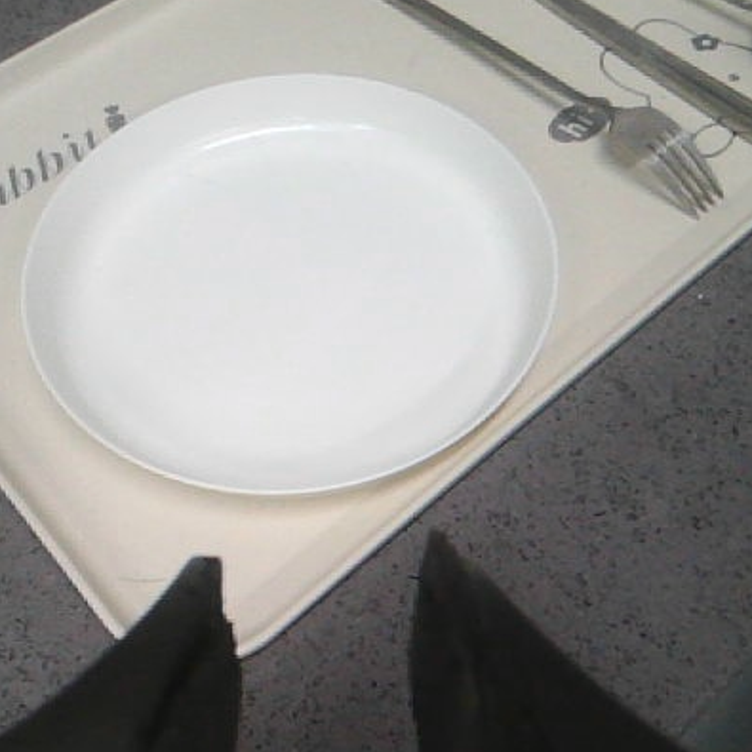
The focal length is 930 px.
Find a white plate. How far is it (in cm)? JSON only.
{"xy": [290, 280], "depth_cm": 34.1}
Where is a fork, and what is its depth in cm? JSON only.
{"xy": [646, 138], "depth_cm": 34.9}
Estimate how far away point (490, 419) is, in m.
0.304
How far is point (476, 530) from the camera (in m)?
0.290
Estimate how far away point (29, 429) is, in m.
0.315
